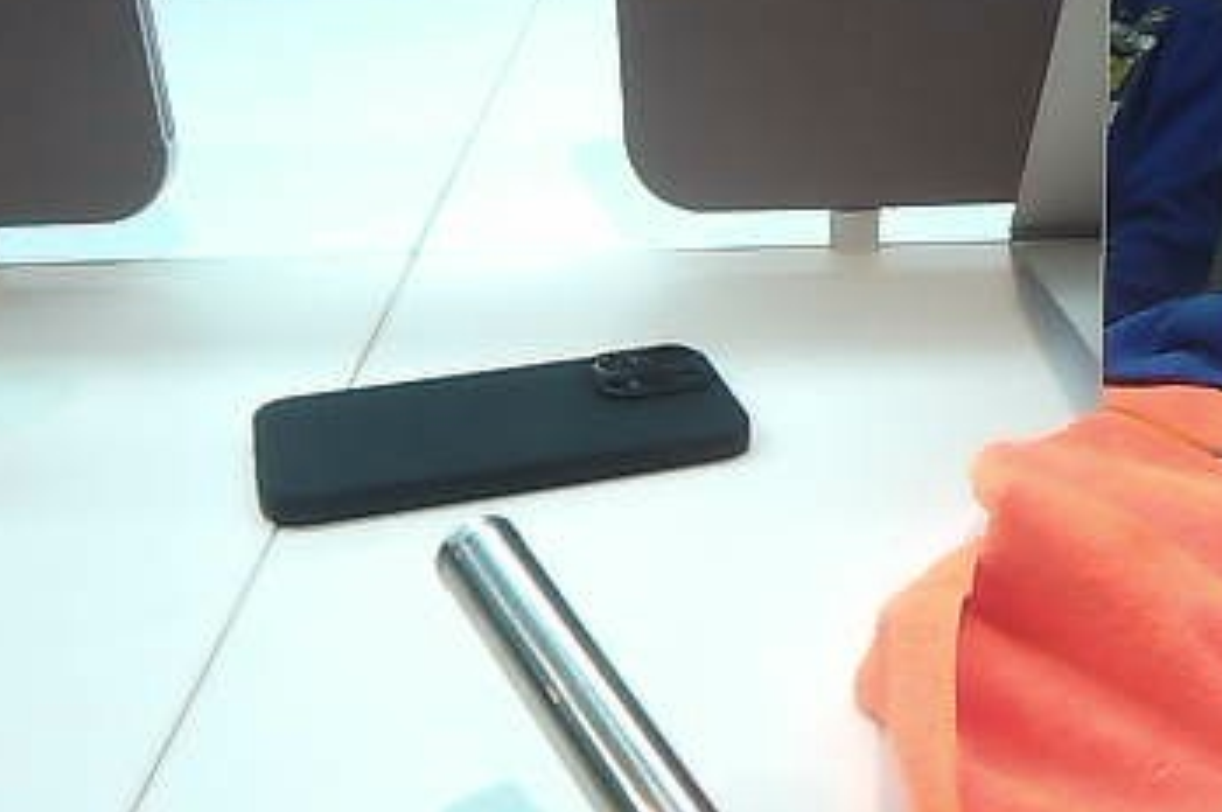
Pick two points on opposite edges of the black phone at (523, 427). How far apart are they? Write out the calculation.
Actual span: about 16.0 cm
Opposite edges: (257, 466), (732, 398)
Apparent span = sqrt((732 - 257)^2 + (466 - 398)^2) = 480 px
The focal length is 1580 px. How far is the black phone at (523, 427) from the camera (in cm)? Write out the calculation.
Distance from the camera = focal length * actual span / apparent span = 1580 * 16.0 / 480 = 52.7 cm
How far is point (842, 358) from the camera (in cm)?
60.6
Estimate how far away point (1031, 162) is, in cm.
67.5
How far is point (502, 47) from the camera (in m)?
1.11
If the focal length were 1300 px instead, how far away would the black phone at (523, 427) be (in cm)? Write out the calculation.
Distance from the camera = focal length * actual span / apparent span = 1300 * 16.0 / 480 = 43.3 cm
